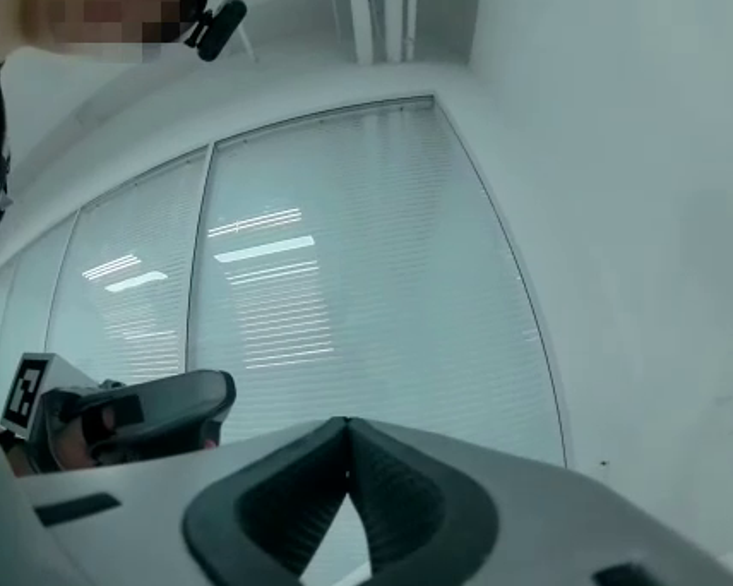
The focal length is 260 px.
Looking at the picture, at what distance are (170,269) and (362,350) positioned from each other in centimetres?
81.4

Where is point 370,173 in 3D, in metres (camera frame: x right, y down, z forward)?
(0.021, -0.449, 0.921)

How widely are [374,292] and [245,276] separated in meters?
0.44

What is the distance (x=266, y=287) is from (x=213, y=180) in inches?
25.23

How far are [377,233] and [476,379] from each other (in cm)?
53.0

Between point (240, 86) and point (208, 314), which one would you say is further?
point (240, 86)

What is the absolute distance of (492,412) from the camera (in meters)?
0.62

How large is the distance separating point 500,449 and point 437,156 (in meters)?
1.00

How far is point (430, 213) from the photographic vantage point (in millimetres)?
840

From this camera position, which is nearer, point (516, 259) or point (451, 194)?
point (516, 259)

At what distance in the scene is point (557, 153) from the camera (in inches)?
29.61

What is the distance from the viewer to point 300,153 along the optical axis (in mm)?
995

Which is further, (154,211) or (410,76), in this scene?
(410,76)

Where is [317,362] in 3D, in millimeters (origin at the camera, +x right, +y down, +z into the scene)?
(-137, 198, 707)

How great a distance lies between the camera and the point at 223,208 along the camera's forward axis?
3.054 ft

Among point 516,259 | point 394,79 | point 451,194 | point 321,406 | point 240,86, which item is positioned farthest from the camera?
point 240,86

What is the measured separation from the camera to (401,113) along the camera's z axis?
1039mm

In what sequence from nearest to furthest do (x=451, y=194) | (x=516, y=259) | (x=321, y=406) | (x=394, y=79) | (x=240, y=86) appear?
(x=321, y=406) → (x=516, y=259) → (x=451, y=194) → (x=394, y=79) → (x=240, y=86)

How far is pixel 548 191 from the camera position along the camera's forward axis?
32.01 inches

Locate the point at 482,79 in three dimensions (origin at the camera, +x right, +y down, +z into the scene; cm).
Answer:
(60.8, -107.8, 103.9)

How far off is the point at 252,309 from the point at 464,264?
68.2cm

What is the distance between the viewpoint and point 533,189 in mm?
817

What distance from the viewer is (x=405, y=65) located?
114.0 centimetres
